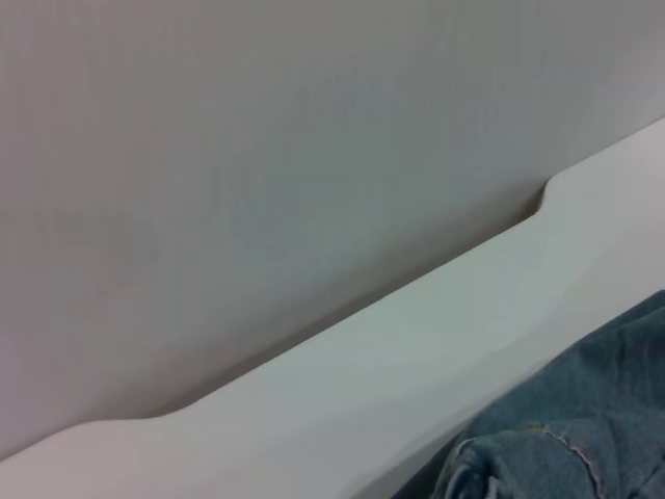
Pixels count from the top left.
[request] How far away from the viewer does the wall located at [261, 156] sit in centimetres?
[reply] About 30.5cm.
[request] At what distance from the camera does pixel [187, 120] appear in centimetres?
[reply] Maybe 26.9cm.
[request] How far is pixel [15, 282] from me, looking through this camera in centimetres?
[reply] Roughly 26.7cm.
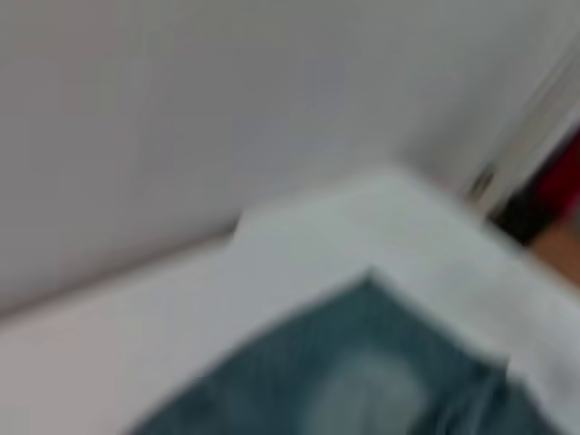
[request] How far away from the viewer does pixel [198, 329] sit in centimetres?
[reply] About 43.4cm.
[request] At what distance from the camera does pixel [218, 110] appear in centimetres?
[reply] Maybe 39.1cm.
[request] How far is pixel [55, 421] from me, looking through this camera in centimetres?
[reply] Roughly 34.3cm.
